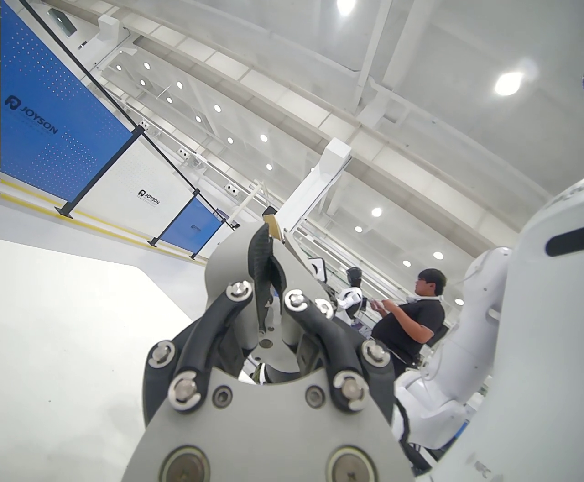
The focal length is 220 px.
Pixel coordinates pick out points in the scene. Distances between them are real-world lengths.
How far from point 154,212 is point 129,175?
739 millimetres

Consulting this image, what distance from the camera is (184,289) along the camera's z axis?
2.794 meters

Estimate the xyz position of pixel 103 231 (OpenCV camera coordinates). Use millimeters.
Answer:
(-1913, -129, 2335)

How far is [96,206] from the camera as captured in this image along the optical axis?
89.24 inches

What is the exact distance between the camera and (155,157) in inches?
97.71

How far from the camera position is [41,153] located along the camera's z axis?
1567mm

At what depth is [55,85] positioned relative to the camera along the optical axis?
4.528ft

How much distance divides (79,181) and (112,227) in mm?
788

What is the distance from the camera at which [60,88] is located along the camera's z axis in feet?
4.654

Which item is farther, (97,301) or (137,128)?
(137,128)

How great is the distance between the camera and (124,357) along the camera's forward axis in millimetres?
353

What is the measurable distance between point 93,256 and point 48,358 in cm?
200.8

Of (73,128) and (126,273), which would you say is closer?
(126,273)

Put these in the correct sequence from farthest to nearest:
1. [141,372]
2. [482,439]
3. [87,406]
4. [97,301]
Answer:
1. [97,301]
2. [141,372]
3. [87,406]
4. [482,439]

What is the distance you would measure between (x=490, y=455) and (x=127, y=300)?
633mm

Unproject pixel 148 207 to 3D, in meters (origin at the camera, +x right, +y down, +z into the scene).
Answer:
(-1.727, -0.476, 2.887)

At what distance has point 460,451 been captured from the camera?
18.4 centimetres

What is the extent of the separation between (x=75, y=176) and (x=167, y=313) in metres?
2.194

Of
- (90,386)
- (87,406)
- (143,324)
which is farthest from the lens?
(143,324)

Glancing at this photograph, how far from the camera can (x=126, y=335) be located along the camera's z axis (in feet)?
1.311

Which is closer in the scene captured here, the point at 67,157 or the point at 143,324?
the point at 143,324

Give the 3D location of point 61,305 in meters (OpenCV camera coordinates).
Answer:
(-0.358, 0.104, 0.340)

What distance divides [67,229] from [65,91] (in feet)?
3.573
